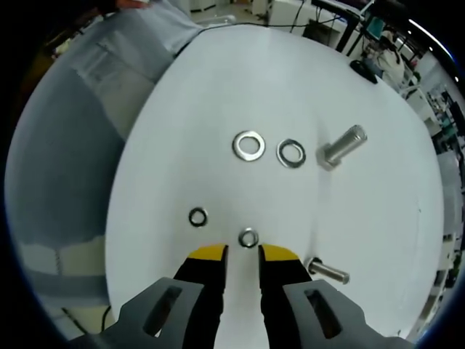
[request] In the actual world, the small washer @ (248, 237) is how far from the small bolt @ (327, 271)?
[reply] About 8.2 cm
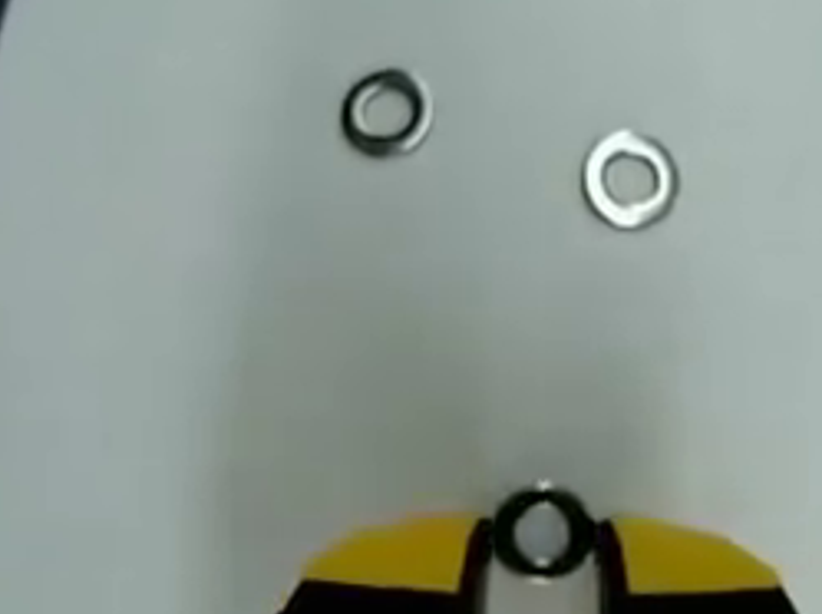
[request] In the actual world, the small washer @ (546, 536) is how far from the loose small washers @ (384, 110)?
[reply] About 9.1 cm
